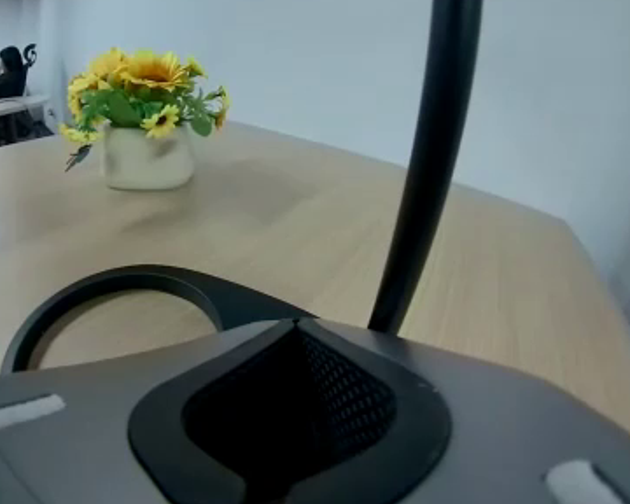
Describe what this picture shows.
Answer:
A wrist or gripper camera looks across a light wooden table with a pot of yellow flowers, a black ring-shaped part and a curved black stem, with dark grey gripper parts in the foreground.
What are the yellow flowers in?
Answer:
The yellow flowers are in a whitish pot on the table.
Kindly provide the distance between the thin black curved stem at (443, 48) and point (363, 56). In millimetres, please. A rough figure will do.
Answer:
~545 millimetres
Is it point (391, 149) or the thin black curved stem at (443, 48) that's closer to the camera?
Answer:
the thin black curved stem at (443, 48)
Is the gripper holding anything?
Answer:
No object can be seen held in the gripper.
